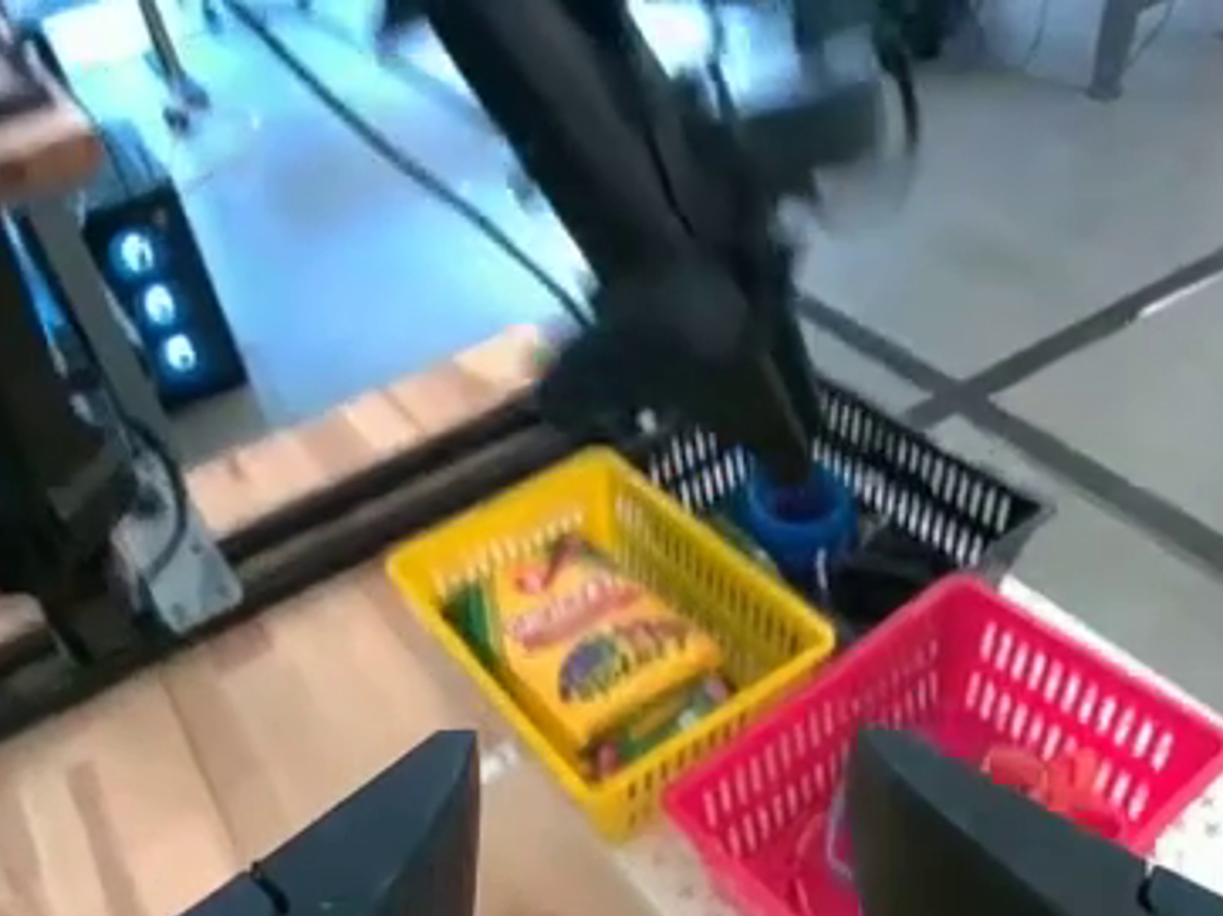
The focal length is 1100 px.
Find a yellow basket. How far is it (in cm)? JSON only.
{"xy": [592, 501], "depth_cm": 49.0}
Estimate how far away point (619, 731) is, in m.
0.410
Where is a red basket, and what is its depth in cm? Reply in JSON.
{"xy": [967, 674], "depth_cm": 42.0}
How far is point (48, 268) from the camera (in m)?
1.602
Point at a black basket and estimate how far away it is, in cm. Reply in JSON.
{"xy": [961, 518], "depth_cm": 47.0}
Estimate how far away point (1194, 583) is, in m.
1.760
